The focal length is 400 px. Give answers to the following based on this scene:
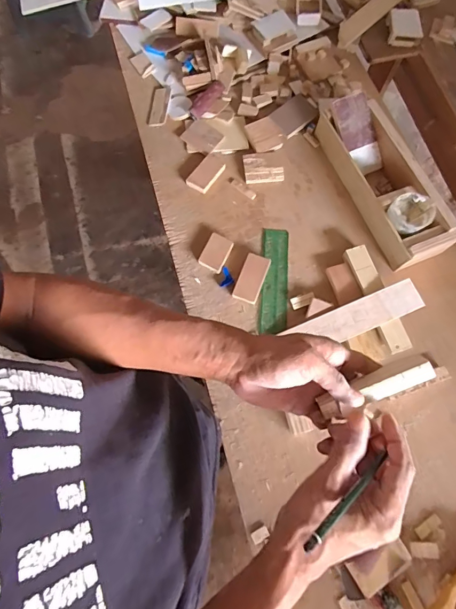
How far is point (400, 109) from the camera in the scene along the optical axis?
1.645 m

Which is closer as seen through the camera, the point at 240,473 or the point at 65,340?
the point at 65,340

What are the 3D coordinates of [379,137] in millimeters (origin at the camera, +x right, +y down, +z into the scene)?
(288, -320, 699)

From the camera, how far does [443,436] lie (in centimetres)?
65.8

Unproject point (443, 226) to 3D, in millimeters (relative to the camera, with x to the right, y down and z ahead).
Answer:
(363, -137, 645)

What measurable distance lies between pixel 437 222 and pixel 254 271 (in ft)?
1.048

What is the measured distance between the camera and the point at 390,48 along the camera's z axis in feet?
2.615

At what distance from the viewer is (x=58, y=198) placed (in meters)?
1.529

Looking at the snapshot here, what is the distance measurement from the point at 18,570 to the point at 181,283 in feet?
1.700

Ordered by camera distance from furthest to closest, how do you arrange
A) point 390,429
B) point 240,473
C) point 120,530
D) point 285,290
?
1. point 285,290
2. point 240,473
3. point 390,429
4. point 120,530

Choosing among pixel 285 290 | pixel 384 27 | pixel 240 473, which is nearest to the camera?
pixel 240 473

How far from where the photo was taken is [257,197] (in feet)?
2.433

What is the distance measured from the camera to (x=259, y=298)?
69.1 centimetres

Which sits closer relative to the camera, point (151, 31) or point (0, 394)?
point (0, 394)

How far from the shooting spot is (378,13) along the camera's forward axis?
781 millimetres

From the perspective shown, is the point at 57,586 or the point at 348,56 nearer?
the point at 57,586

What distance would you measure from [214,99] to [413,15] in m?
0.477

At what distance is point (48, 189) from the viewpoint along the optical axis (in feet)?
4.993

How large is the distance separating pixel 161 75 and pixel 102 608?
2.779ft

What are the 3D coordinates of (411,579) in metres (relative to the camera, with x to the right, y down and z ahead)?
(0.256, 0.367, 0.618)

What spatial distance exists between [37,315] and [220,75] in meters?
0.684

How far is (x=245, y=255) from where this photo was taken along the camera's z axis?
2.316 ft

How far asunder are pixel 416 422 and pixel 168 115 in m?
0.710
